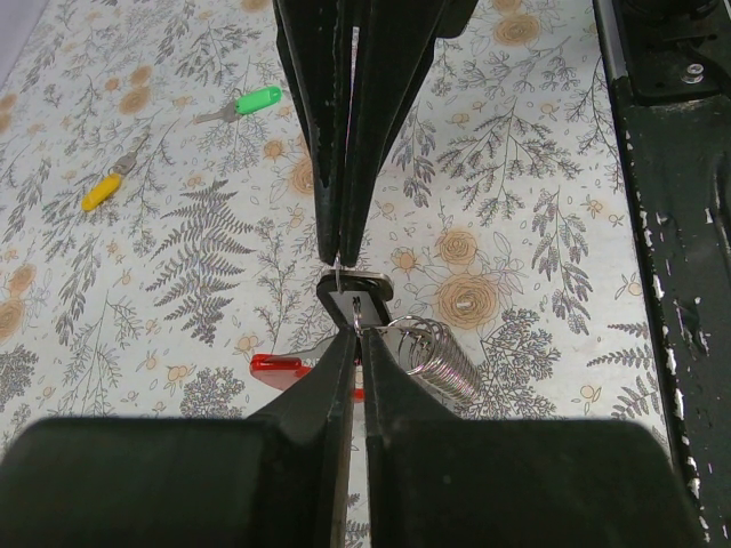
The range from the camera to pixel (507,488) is 3.1cm.
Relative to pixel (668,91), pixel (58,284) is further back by 8.6cm.
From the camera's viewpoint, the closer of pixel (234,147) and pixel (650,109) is pixel (650,109).
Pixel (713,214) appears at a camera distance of 27.8cm.
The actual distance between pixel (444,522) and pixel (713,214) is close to 33.3cm.
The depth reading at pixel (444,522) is 3.0cm.
